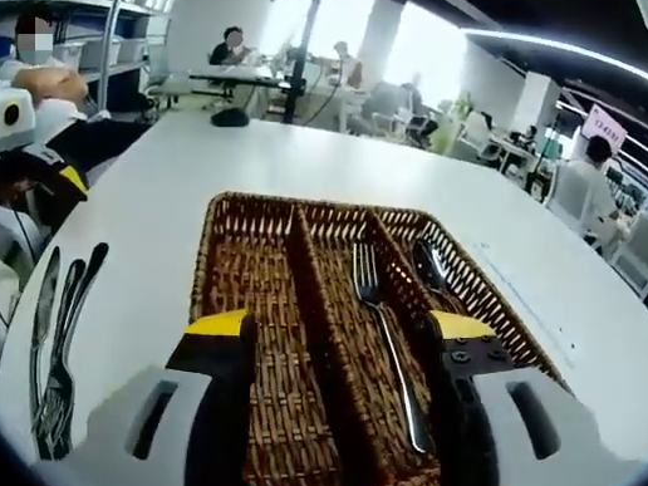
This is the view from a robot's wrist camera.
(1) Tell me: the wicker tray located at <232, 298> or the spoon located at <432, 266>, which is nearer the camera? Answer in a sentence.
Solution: I'd say the wicker tray.
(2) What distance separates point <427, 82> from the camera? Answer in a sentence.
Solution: It's roughly 365.1 centimeters from the lens.
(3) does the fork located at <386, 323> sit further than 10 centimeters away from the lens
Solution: yes
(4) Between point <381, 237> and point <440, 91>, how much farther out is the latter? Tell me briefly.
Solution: Estimated 348.8 centimeters.
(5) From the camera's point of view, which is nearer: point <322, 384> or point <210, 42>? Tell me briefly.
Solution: Closer: point <322, 384>
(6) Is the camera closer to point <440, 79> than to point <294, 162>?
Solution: no
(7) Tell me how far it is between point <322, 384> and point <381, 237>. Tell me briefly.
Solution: Roughly 16.0 centimeters.
